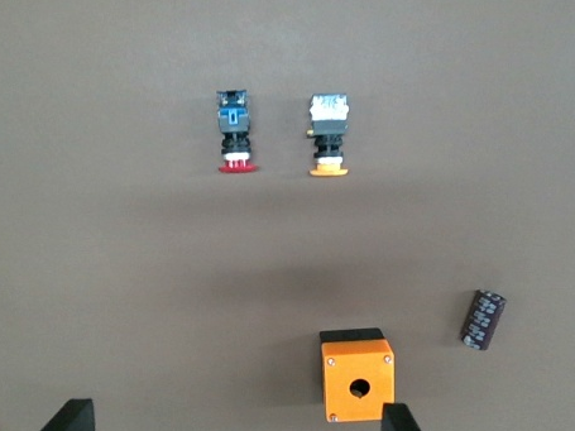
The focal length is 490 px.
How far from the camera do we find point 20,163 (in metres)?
0.513

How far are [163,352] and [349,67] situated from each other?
37.6cm

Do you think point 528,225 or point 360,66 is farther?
point 528,225

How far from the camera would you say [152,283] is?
0.543m

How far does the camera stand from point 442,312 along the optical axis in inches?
22.04

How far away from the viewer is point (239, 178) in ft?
1.716

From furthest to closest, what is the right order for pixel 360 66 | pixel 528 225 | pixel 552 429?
pixel 552 429
pixel 528 225
pixel 360 66

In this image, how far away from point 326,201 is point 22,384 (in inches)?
16.52

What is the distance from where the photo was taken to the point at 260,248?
53.9 cm

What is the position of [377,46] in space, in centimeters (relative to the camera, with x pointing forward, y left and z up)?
(50.1, -9.0, 17.0)

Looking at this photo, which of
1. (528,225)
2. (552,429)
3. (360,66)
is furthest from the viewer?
(552,429)

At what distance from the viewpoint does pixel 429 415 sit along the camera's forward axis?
58.5 centimetres

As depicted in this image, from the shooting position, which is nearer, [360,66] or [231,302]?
[360,66]

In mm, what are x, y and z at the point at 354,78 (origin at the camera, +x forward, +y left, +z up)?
(507, -68, 139)

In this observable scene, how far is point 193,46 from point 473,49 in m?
0.282

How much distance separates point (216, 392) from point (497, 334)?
1.103 feet

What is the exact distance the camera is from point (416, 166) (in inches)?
20.71

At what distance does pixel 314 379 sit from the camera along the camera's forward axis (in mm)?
572

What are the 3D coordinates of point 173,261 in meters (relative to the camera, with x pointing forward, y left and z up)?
(0.539, 0.126, -0.051)

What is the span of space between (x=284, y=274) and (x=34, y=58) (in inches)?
13.51

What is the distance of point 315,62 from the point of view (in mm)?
502

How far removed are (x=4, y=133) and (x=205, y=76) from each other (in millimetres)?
220

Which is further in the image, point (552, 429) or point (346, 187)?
point (552, 429)
